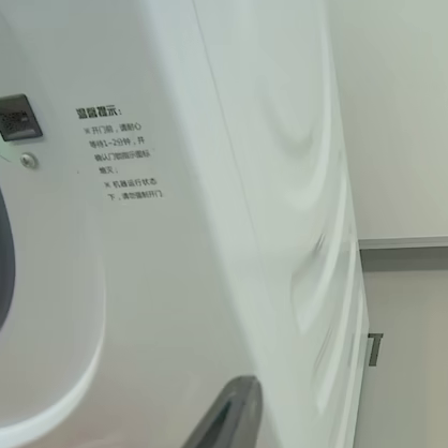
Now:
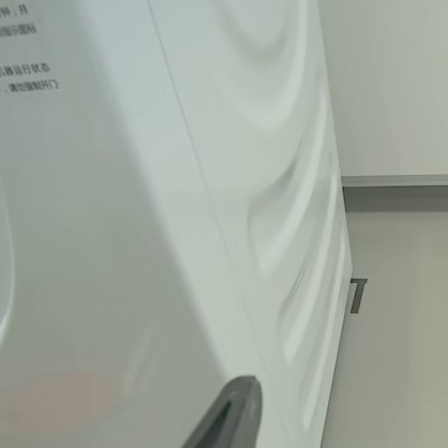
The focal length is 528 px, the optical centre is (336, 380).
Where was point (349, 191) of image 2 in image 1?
[366, 253]
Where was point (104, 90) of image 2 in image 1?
[197, 197]
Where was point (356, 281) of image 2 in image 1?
[373, 335]
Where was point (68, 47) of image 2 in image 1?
[172, 166]
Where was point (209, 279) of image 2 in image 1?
[264, 340]
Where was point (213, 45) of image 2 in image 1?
[266, 149]
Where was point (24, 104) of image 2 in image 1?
[132, 207]
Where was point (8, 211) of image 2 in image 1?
[106, 288]
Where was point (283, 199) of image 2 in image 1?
[315, 268]
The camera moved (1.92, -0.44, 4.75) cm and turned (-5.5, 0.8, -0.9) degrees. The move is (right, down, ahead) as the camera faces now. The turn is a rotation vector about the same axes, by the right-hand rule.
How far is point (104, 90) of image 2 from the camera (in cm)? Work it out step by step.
Same point in image 1: (197, 197)
Lens distortion: small
With the camera's turn undone = (197, 197) rotated by (5.5, -0.8, 0.9) degrees = (187, 135)
Disparity in x = 187 - 104 = 83 px
Pixels from centre = 187 - 336 = -149 px
Depth = (focal length * move right - pixels from centre * move ahead) / disparity = (528 * 1.92 - (-149) * 4.75) / 83 = (1013.76 - (-707.75)) / 83 = 1721.51 / 83 = 20.7 cm
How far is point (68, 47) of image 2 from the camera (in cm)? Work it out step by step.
Same point in image 1: (172, 166)
Lens distortion: small
With the camera's turn undone = (172, 166) rotated by (5.5, -0.8, 0.9) degrees = (160, 100)
Disparity in x = 160 - 68 = 92 px
Pixels from centre = 160 - 336 = -176 px
Depth = (focal length * move right - pixels from centre * move ahead) / disparity = (528 * 1.92 - (-176) * 4.75) / 92 = (1013.76 - (-836)) / 92 = 1849.76 / 92 = 20.1 cm
